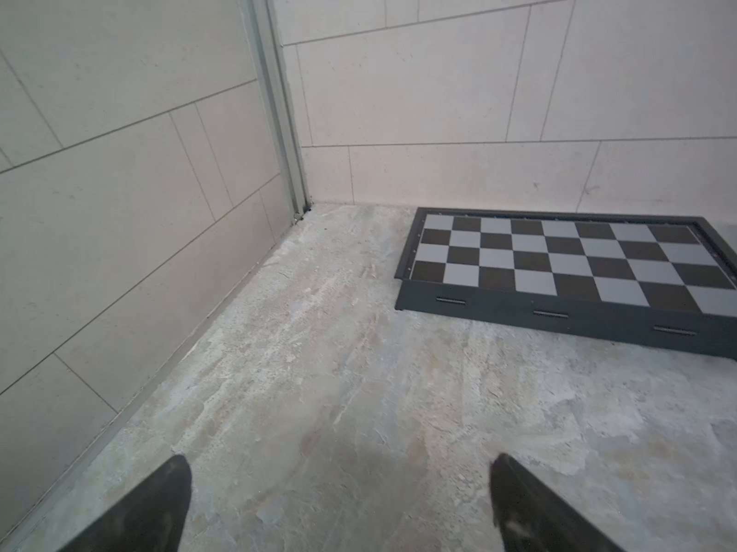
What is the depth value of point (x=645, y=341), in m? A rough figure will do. 0.25 m
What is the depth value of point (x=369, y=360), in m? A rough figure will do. 0.26 m
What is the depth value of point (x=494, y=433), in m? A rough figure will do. 0.21 m
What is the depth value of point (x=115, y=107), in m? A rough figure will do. 0.25 m
